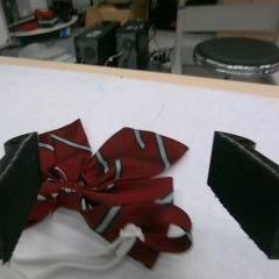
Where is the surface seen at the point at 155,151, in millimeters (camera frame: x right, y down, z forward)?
(12, 10, 207)

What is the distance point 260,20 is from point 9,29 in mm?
2250

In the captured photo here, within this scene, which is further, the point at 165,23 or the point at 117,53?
the point at 165,23

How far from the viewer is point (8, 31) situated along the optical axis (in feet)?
7.522

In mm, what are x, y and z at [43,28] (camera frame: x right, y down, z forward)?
(-1023, -1193, 2572)

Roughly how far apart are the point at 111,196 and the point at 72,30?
123.43 inches

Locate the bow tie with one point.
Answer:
(113,179)

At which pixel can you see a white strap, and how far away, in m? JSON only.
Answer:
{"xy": [123, 247], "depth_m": 0.134}

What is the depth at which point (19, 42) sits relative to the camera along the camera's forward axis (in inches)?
101.89

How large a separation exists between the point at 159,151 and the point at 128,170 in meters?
0.036

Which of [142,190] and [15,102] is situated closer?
[142,190]

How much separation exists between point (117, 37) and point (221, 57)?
2.883 feet

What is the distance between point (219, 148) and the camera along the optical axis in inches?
4.28

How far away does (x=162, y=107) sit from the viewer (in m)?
0.275

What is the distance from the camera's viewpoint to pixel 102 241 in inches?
5.98

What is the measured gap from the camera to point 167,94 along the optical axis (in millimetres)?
297

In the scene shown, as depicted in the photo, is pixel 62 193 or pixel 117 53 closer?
pixel 62 193

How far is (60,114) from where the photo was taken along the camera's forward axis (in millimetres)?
265

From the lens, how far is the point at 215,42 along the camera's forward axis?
3.613 feet
